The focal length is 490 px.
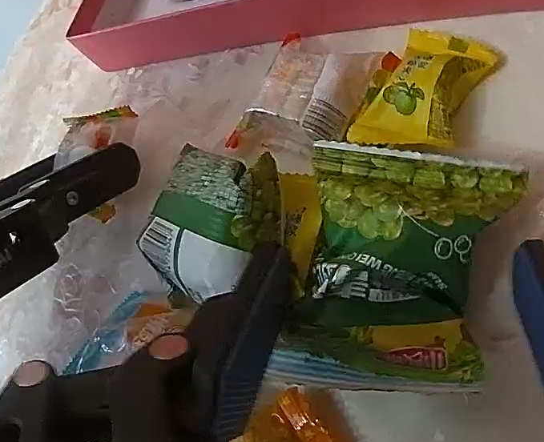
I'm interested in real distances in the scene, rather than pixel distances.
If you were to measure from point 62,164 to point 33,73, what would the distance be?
0.153 metres

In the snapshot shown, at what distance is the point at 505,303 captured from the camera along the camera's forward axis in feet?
0.394

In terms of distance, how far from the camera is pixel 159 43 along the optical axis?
21.5cm

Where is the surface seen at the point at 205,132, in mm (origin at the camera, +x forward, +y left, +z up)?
(199, 28, 35)

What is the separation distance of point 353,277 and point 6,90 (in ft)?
1.056

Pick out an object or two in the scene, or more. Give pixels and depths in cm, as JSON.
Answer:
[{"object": "yellow packet", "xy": [423, 87], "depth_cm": 13.3}, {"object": "green pea packet", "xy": [404, 241], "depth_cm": 10.6}]

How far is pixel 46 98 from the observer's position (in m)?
0.287

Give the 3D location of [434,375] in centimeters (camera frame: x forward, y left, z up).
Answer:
(9.9, -3.3, -3.5)

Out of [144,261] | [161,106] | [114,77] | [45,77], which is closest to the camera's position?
[144,261]

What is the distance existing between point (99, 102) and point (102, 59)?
0.075 ft

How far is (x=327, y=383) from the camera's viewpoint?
0.364 ft

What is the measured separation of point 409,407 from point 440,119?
8.2 centimetres

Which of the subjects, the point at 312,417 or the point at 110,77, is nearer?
the point at 312,417

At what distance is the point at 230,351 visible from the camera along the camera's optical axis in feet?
0.282

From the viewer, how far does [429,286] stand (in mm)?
107

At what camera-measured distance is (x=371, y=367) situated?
0.340ft

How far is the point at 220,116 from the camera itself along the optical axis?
0.197 metres

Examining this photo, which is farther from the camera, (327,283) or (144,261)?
(144,261)
